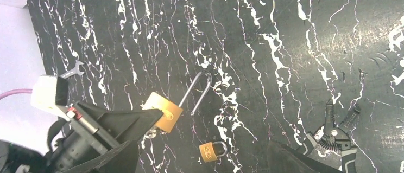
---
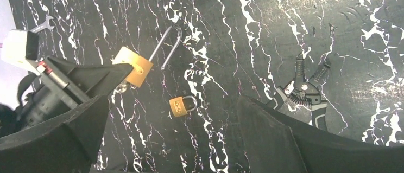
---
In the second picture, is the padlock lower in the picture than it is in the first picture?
no
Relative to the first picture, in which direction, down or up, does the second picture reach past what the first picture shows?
down
